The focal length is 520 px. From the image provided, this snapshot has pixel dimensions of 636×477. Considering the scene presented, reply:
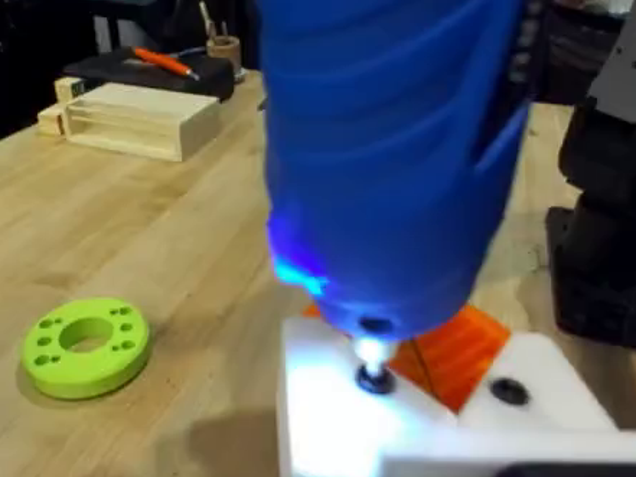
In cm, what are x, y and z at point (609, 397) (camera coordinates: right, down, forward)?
(19.7, 10.8, 38.2)

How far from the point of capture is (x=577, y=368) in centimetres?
40.3

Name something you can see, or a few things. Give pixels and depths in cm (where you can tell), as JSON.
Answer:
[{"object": "white holder", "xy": [434, 424]}, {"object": "dark screw", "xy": [374, 381]}, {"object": "pale wooden tray", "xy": [126, 118], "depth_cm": 66.7}, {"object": "screwdriver", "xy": [392, 136]}]

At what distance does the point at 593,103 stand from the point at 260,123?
1.541ft

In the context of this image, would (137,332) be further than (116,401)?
Yes

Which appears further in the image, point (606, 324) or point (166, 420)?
point (606, 324)

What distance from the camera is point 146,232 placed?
514 millimetres

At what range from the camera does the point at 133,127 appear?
0.67 meters

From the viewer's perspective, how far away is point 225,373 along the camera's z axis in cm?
36.8

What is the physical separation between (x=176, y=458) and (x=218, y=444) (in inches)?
1.04

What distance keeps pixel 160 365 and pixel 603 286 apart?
0.37m

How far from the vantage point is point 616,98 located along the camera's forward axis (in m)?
0.41

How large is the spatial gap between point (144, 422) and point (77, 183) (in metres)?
0.37

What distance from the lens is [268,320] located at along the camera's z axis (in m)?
0.42

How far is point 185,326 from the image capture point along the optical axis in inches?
15.98

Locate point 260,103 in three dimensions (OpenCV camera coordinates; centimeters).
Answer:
(-9.6, -22.3, 85.8)

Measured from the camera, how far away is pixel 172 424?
12.95 inches

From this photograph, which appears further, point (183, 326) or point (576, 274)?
point (576, 274)
